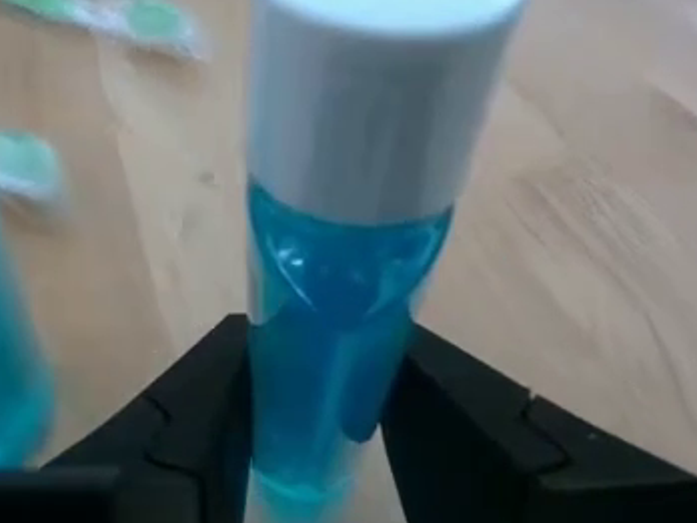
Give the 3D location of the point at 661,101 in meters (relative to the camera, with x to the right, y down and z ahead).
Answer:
(0.106, -0.056, 0.237)

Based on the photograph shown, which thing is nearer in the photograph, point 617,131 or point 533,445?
point 533,445

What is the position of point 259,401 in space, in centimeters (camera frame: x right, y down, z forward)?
(-1.2, 1.9, 8.7)

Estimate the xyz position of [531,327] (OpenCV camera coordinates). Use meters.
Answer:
(0.042, 0.015, 0.161)

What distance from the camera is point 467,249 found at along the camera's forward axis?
0.178 meters

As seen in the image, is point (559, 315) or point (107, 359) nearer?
point (107, 359)

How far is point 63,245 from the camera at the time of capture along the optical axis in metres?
0.167

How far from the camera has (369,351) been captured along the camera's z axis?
7.4 centimetres

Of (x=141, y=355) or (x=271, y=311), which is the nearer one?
(x=271, y=311)

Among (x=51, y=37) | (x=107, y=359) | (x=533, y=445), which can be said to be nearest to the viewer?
(x=533, y=445)

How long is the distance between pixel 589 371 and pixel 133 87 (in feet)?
0.564

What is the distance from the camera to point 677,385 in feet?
0.501

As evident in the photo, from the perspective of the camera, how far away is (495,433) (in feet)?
0.225

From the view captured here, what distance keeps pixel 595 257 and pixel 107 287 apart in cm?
12.6

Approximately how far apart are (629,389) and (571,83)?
0.428 ft

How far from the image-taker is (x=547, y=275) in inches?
6.81

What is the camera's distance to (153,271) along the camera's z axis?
163 mm

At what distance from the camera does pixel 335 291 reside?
6.4 cm

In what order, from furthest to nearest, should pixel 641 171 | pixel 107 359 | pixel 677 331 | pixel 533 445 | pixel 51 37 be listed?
pixel 51 37, pixel 641 171, pixel 677 331, pixel 107 359, pixel 533 445

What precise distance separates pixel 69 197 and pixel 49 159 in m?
0.013

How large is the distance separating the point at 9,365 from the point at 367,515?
0.072m

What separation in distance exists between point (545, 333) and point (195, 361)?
0.330 feet

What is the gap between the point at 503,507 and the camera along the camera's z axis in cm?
6.6
